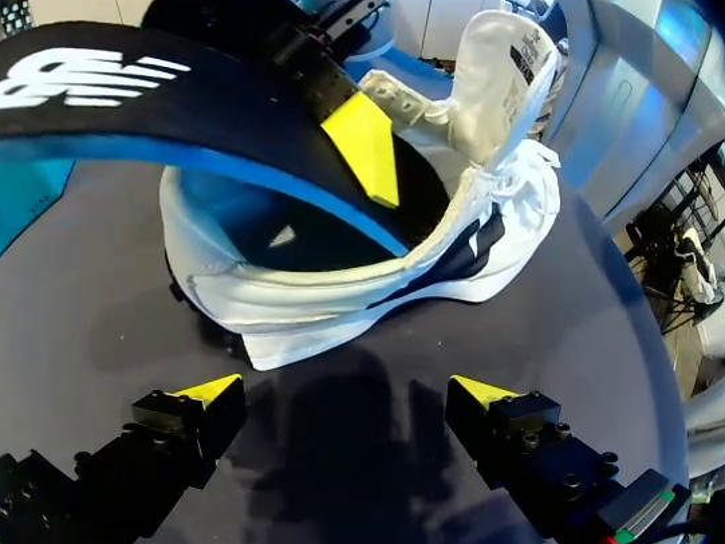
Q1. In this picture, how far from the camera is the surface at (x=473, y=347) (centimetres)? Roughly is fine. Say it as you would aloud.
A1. eighteen centimetres

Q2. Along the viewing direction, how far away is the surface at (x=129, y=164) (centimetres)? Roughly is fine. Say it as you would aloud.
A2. twenty-five centimetres

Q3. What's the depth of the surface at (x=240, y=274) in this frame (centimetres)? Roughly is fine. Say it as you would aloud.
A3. nine centimetres

